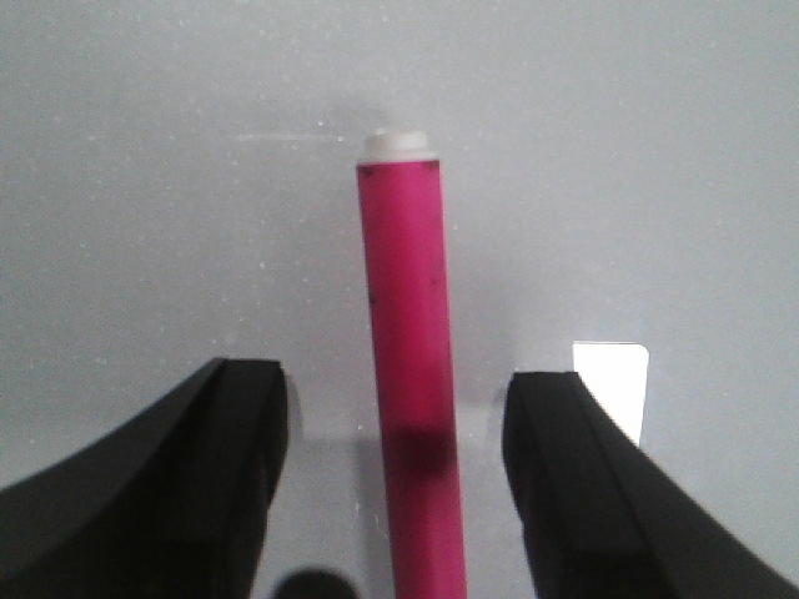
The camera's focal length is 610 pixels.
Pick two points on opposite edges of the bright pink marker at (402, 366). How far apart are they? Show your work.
Physical size ≈ 1.5 cm
Opposite edges: (376, 369), (451, 363)
Size in pixels = √((451 - 376)² + (369 - 363)²) = 75 px
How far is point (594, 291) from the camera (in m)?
0.135
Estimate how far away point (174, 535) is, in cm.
7.4
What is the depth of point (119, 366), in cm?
12.7
